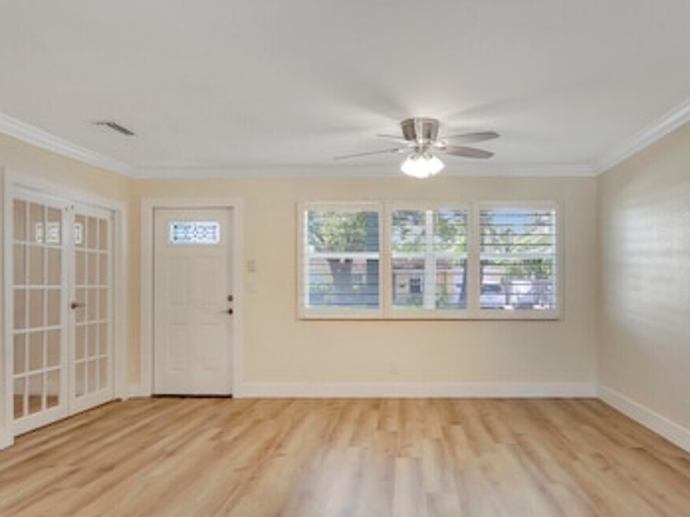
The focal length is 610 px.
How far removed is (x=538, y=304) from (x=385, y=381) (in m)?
1.78

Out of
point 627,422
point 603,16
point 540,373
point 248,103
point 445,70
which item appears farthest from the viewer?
point 540,373

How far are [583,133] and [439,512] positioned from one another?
3.27 metres

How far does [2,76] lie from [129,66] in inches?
32.7

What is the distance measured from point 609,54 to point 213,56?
2.10m

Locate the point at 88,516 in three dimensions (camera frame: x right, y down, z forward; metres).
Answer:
(-1.30, 1.32, 3.21)

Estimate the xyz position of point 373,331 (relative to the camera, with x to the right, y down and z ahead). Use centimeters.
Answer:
(32, 76, 632)

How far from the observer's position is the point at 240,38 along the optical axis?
3.00 metres

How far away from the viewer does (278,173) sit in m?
6.39

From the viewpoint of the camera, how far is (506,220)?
20.5 ft

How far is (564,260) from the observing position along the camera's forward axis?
6159 millimetres

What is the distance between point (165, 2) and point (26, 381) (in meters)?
3.64

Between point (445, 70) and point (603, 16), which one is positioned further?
point (445, 70)

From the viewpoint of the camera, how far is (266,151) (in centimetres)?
560

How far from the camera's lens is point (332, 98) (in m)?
3.91

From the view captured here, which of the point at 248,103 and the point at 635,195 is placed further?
the point at 635,195

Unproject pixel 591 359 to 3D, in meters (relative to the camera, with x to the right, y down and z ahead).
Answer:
(2.57, 1.05, 6.12)

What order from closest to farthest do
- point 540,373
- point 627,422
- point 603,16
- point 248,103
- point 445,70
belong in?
1. point 603,16
2. point 445,70
3. point 248,103
4. point 627,422
5. point 540,373

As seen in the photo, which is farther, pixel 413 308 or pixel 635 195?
pixel 413 308

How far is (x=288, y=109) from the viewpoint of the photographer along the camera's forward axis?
4.21 meters

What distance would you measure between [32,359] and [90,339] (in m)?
0.85

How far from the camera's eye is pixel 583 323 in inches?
241

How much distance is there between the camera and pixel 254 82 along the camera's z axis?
3.65 m
